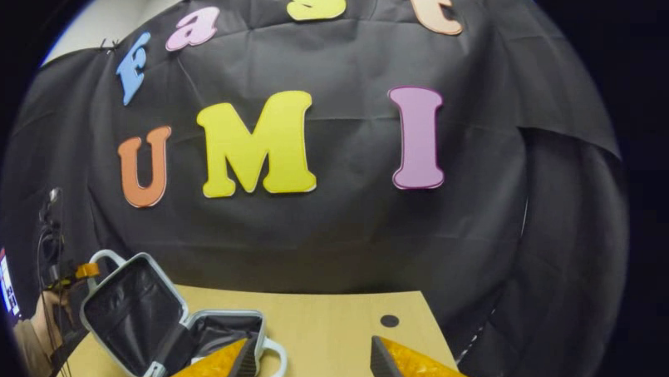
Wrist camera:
Q1. For pixel (x=346, y=265) and pixel (x=214, y=335), whose distance to the camera is larger?
A1. Pixel (x=346, y=265) is more distant.

Q2. Is pixel (x=334, y=330) at a shallower depth than pixel (x=460, y=300)? (yes/no)
A2. Yes.

Q3. Let me know the depth of pixel (x=443, y=115). Give it in centimeters.
A3. Around 74 centimetres.

Q4. Find the depth of pixel (x=257, y=225). Give it in centimeters.
A4. It's about 78 centimetres away.

Q5. how far is pixel (x=257, y=225) from pixel (x=346, y=265) in real life
Give it in centimeters.
A5. Roughly 30 centimetres in a straight line.

